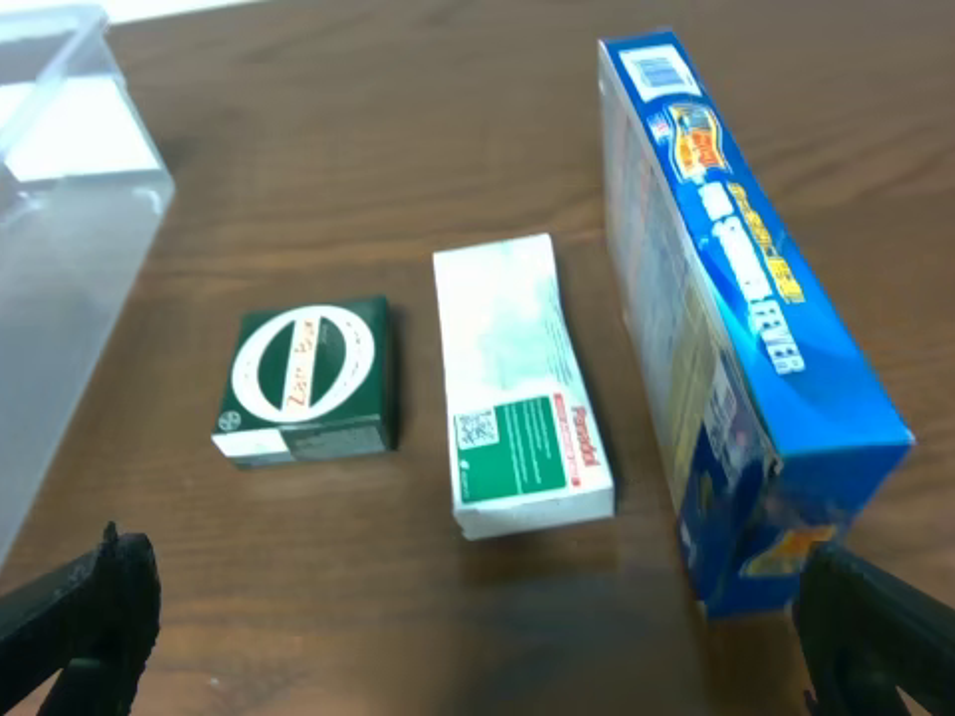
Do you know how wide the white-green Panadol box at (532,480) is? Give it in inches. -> 1.9 inches
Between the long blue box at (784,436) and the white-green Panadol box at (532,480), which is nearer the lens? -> the long blue box
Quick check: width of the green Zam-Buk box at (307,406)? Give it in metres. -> 0.063 metres
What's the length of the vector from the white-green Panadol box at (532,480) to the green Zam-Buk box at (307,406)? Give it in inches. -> 3.4 inches
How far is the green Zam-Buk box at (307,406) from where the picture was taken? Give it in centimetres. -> 23.5 centimetres
